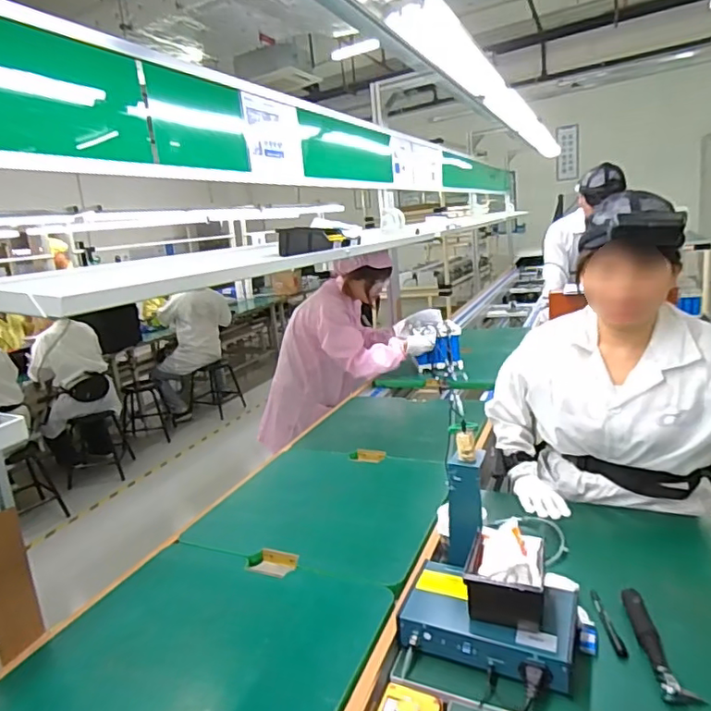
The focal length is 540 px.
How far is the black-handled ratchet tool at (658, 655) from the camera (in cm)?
77.8
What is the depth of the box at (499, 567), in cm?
81.8
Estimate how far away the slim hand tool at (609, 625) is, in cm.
82.6
